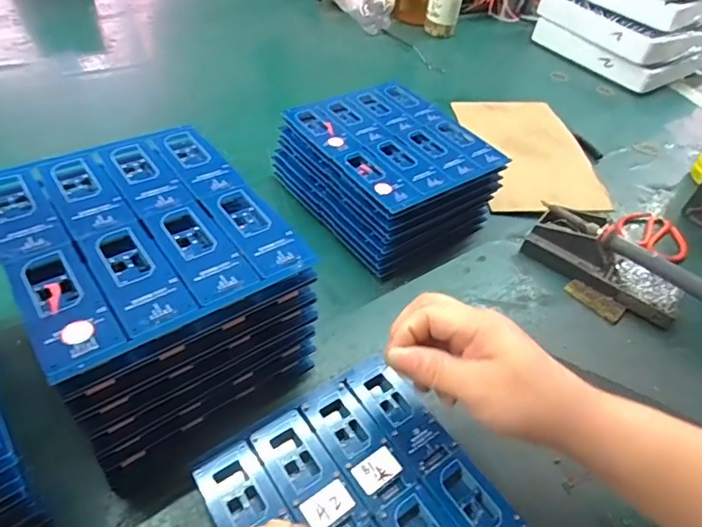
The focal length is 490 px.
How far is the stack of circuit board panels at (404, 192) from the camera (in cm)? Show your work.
Edges: (318, 101), (461, 239)
Real size ~ 21.9 cm
Size in pixels = sqrt((461 - 318)**2 + (239 - 101)**2) = 199 px
Distance from the camera = focal length * real size / size in pixels = 490 * 21.9 / 199 = 53.9 cm
